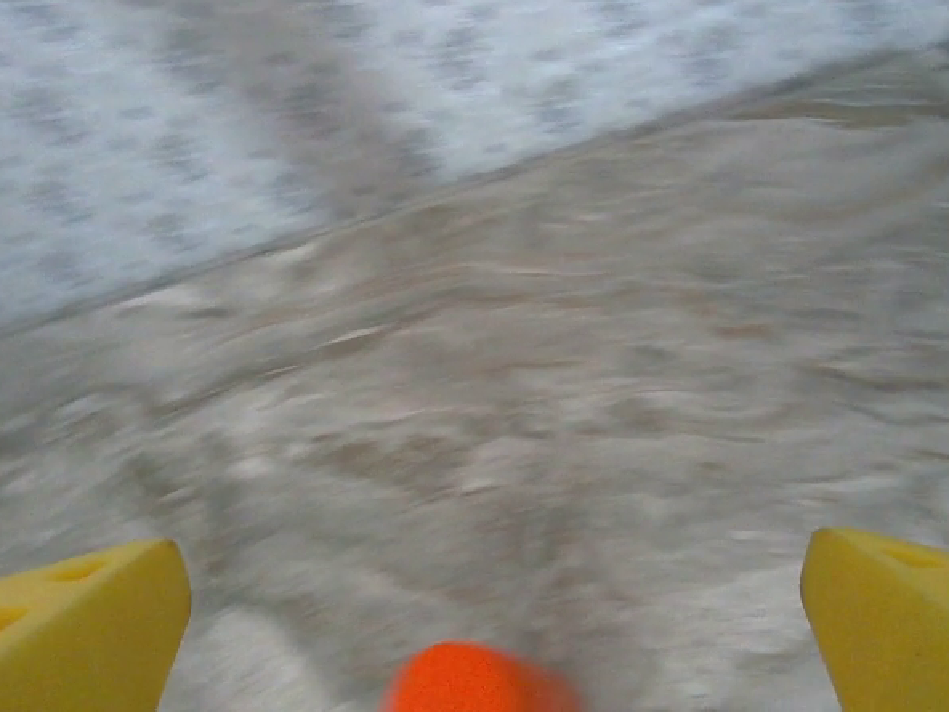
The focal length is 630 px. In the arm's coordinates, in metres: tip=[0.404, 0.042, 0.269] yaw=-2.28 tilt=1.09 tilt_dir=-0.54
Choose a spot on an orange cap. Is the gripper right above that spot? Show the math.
Orange cap: pixel (456, 675)
Going straight down, the gripper lands at: (660, 704)
Gap right in the picture ≈ -0.060 m
Gap up in the picture ≈ 0.004 m
Picture right, in the arm's axes = (cos(yaw), sin(yaw)) = (cos(-2.28), sin(-2.28)) = (-0.651, -0.759)
Picture up, in the arm's axes = (-sin(yaw), cos(yaw)) = (0.759, -0.651)
Move = gap right · picture right + gap up · picture up = -0.060 · (-0.651, -0.759) + 0.004 · (0.759, -0.651) = (0.042, 0.043) m
Target = tip + move = (0.404, 0.042) + (0.042, 0.043) = (0.446, 0.085) m
Distance to move = √(0.042² + 0.043²) = 0.060 m
Lined up (within 0.02 m)? 0.060 ≥ 0.02, so no
